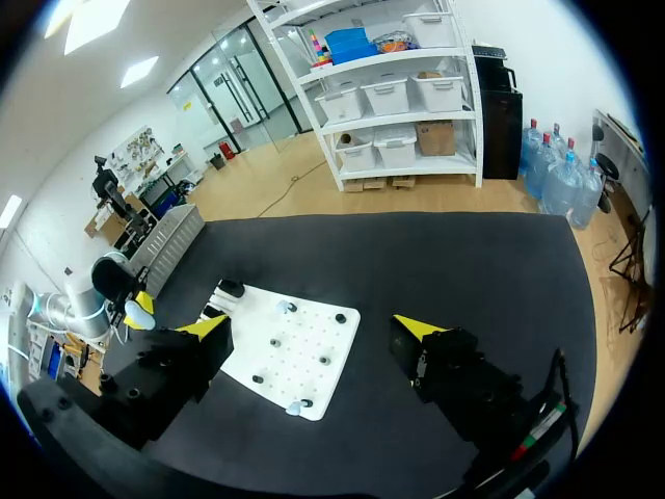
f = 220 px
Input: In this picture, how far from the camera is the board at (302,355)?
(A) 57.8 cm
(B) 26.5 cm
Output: (B)
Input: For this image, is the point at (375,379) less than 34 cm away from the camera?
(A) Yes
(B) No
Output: (A)
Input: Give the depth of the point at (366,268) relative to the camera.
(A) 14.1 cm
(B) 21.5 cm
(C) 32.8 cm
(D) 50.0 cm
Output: (C)
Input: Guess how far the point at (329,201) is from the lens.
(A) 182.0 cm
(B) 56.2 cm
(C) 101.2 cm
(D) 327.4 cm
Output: (A)
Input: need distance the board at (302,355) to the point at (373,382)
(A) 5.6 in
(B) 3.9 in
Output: (B)
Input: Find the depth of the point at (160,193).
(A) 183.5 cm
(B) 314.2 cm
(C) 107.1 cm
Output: (B)
